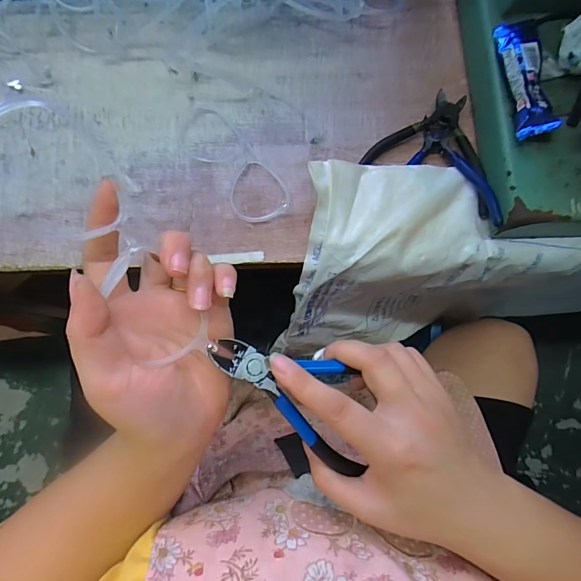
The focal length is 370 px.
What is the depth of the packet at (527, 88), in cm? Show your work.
Endpoints: (514, 22), (540, 136)
Actual size ≈ 9.7 cm
Apparent size = √((540 - 514)² + (136 - 22)²) = 117 px
Depth = focal length × actual size / apparent size = 370 × 9.7 / 117 = 30.7 cm
